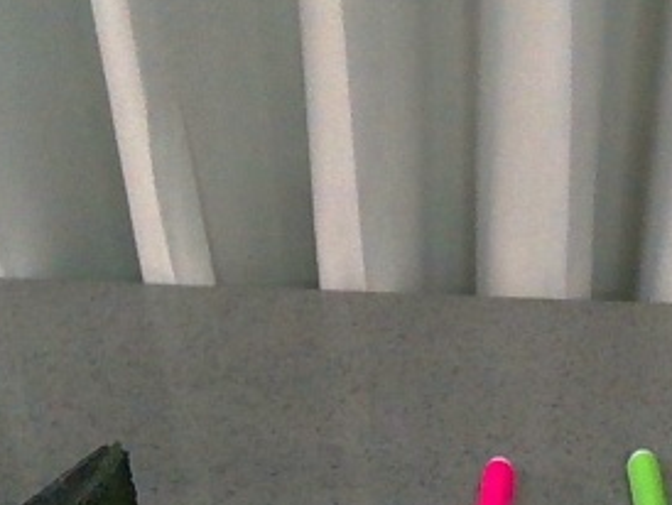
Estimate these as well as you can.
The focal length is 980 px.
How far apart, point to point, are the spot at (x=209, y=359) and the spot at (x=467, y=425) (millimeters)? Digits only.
168
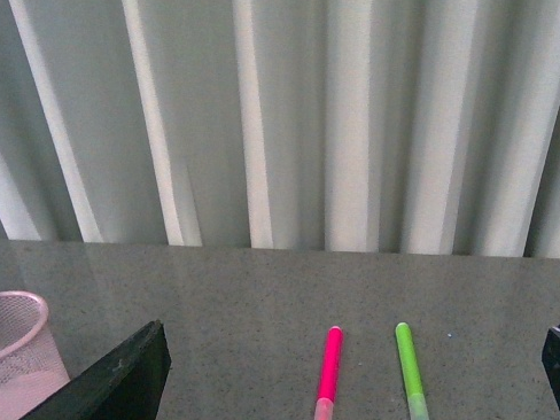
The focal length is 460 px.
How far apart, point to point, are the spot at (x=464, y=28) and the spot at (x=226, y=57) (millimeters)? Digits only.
279
